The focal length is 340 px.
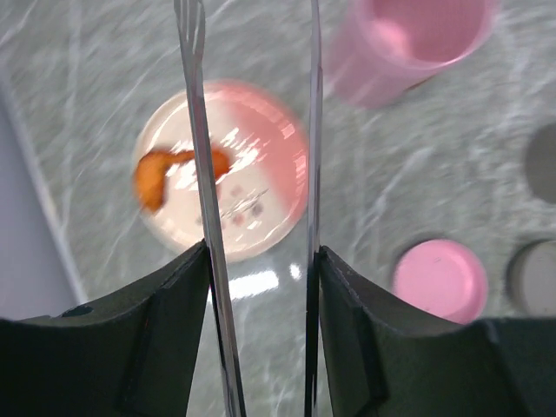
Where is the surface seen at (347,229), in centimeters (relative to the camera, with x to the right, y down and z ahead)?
(8.9, 2.4, 42.8)

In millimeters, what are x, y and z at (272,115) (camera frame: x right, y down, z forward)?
(-5, -113, 401)

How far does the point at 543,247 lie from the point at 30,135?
65.7 cm

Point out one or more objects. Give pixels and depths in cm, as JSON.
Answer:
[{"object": "grey lid", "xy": [535, 277], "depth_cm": 44.1}, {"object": "round pink-and-cream plate", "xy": [261, 217], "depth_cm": 41.4}]

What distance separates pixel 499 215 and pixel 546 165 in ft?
0.279

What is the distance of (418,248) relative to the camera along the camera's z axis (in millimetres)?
424

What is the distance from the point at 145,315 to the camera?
0.078 metres

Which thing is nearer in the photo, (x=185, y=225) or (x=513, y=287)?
(x=185, y=225)

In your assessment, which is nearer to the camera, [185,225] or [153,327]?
[153,327]

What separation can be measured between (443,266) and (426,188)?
101 mm

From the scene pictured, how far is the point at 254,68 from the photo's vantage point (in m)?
0.406

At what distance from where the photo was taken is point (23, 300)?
371mm

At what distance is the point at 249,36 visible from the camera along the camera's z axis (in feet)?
1.320

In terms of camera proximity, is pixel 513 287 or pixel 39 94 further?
pixel 513 287

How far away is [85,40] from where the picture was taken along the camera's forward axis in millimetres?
396

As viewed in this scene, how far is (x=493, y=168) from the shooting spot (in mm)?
427

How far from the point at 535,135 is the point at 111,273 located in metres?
0.562

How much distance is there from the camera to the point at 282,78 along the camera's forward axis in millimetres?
408
